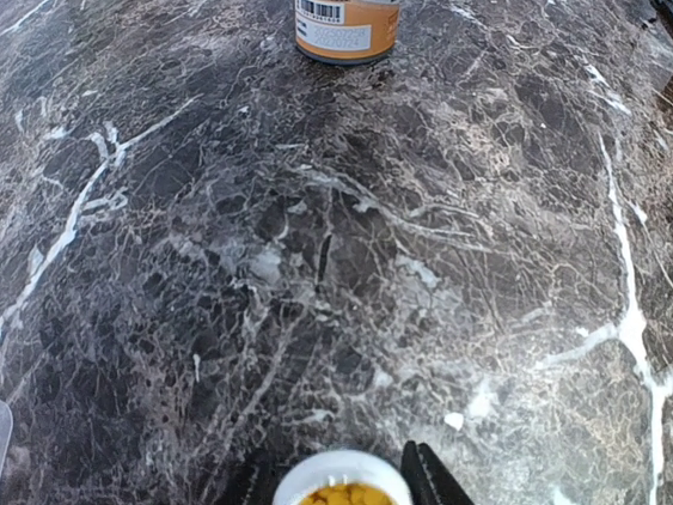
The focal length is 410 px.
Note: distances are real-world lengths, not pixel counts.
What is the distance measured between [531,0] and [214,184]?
0.864 ft

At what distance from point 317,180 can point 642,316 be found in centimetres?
13.4

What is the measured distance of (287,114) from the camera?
168 millimetres

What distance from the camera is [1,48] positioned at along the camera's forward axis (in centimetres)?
22.3

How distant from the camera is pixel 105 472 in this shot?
9.8 centimetres

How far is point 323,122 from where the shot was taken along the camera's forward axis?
0.543 feet

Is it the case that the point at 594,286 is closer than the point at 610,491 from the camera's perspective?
No

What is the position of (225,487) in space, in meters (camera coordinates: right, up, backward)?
(-0.031, -0.065, -0.099)

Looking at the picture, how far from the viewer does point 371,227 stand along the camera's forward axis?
140 millimetres

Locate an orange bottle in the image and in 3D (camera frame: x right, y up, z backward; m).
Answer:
[344, 5], at (0.004, 0.106, -0.154)

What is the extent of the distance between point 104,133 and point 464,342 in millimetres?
175

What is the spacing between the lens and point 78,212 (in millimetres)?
143

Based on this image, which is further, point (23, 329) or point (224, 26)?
point (224, 26)

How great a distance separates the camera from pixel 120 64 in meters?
0.194

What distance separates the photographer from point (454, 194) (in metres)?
0.148

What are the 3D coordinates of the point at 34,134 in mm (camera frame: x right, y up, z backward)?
(-158, 61, -168)

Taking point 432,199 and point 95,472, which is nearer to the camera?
point 95,472

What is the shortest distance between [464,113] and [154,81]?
152 mm
